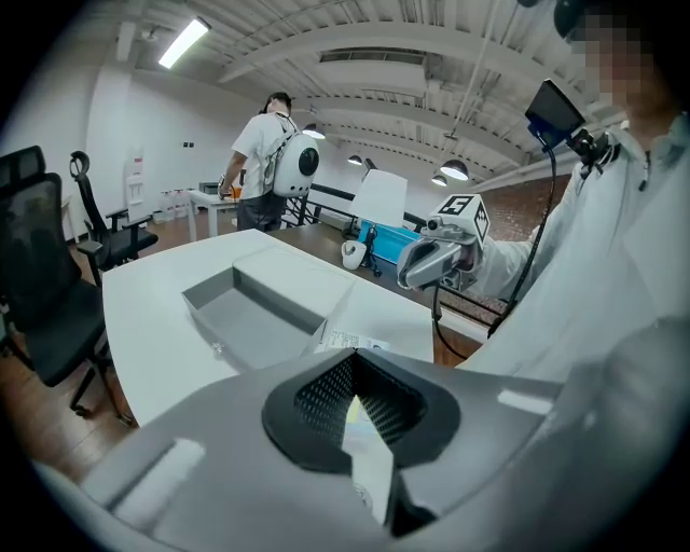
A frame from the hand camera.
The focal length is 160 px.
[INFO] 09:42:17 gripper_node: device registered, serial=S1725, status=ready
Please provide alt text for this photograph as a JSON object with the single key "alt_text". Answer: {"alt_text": "Fisheye view past a grey gripper towards a white table with an open grey box, with two people and black office chairs in a white room."}
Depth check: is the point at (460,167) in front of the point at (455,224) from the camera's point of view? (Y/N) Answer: N
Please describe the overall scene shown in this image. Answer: The photograph shows a white indoor workspace with an arched, beamed ceiling, black office chairs and a white table on which an open grey box rests. A person in light clothing at the right has a handheld gripper device bearing black-and-white markers, while another person wearing a white backpack stands in the background. Part of a grey gripper fills the foreground.
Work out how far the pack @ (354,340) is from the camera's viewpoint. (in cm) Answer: 22.3 cm
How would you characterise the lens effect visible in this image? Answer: Strong fisheye distortion with dark corners
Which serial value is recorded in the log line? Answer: S1725
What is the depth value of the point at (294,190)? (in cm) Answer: 93.1 cm
